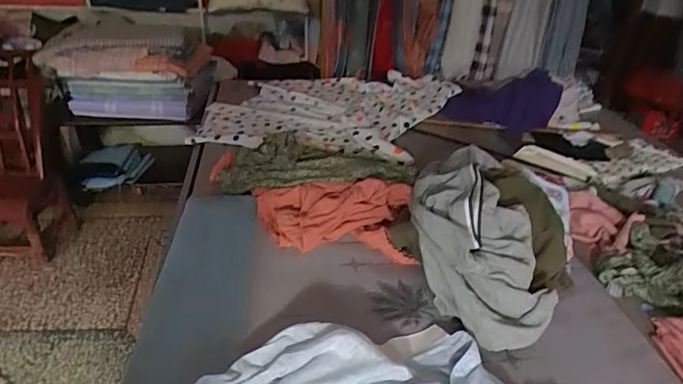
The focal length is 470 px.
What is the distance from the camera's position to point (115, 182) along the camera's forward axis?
7.105ft

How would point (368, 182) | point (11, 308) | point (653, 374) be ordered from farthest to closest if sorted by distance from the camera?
1. point (11, 308)
2. point (368, 182)
3. point (653, 374)

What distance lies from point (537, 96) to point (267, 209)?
825 mm

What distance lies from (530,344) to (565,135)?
77.1 centimetres

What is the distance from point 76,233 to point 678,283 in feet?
7.485

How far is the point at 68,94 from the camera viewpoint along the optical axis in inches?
75.53

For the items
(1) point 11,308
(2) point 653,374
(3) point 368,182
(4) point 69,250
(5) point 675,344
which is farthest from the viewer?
(4) point 69,250

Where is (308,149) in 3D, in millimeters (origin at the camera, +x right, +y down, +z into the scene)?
(-74, -93, 1032)

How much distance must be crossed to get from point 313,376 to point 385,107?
89.3 centimetres

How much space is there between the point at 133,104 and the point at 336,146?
1.116 metres

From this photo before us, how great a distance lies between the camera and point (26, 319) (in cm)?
168.6

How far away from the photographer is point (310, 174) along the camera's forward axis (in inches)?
36.29

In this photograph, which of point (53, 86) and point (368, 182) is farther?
point (53, 86)

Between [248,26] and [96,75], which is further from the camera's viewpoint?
[248,26]

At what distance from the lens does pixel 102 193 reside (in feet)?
7.179

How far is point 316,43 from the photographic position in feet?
8.440

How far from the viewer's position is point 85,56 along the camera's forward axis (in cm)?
179.8

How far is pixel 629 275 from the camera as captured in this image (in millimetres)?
763

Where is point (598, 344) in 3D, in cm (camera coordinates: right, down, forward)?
(35.0, 20.7, 63.7)

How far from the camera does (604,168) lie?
1.103m

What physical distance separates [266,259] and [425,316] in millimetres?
289

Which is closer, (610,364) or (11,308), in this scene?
(610,364)

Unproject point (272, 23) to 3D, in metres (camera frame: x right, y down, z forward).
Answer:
(-0.311, -0.756, 2.101)
